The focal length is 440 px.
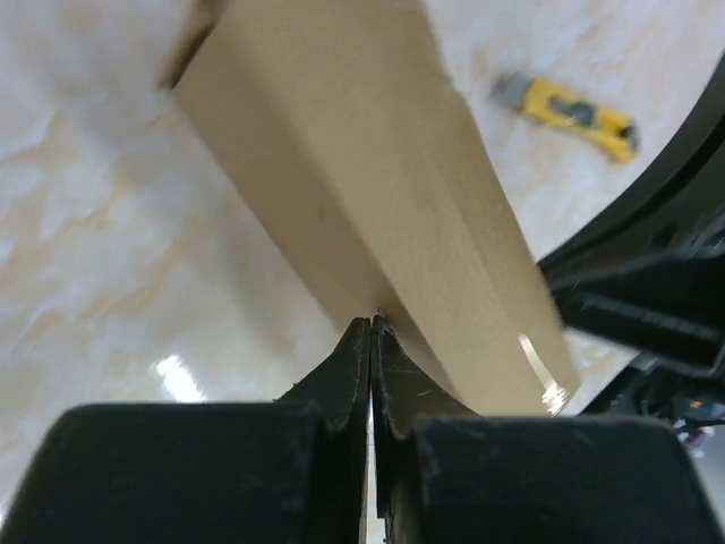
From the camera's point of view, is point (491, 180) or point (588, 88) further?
point (588, 88)

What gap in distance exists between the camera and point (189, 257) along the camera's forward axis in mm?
184

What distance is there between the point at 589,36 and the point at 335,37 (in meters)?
0.260

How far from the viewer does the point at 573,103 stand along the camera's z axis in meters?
0.283

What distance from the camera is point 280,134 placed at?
0.417 feet

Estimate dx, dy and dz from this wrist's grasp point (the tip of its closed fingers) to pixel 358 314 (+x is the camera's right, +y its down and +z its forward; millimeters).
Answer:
(-5, -3, 25)

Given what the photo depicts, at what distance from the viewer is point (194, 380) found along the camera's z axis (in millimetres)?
192

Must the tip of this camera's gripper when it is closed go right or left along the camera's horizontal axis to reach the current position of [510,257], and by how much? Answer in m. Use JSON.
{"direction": "right", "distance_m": 0.047}

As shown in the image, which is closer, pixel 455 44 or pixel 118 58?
pixel 118 58

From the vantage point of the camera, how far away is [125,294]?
17.3 centimetres

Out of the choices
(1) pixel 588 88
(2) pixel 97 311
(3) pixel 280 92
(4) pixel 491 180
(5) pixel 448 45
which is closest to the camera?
(3) pixel 280 92

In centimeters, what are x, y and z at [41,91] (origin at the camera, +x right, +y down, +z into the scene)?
(-11.3, -6.2, 15.1)

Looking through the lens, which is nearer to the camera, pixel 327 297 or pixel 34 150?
pixel 34 150

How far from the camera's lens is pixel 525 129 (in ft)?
0.911

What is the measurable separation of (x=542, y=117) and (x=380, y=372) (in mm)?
237

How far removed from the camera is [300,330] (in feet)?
0.706

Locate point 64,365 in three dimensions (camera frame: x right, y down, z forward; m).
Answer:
(-0.115, 0.035, 0.165)

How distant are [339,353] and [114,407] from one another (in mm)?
76

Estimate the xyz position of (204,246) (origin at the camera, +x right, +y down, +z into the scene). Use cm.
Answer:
(-6.9, -1.1, 18.6)

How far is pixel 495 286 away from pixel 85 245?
150 mm

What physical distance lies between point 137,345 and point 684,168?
0.663 feet

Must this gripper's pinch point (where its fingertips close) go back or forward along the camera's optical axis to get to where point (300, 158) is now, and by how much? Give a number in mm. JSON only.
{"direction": "back", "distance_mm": 23}

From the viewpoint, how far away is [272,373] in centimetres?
21.0

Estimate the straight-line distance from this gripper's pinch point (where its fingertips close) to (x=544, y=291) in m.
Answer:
0.064

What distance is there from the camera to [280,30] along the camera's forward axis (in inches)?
4.47

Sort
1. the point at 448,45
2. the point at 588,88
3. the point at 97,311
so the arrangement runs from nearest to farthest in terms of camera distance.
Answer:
the point at 97,311, the point at 448,45, the point at 588,88
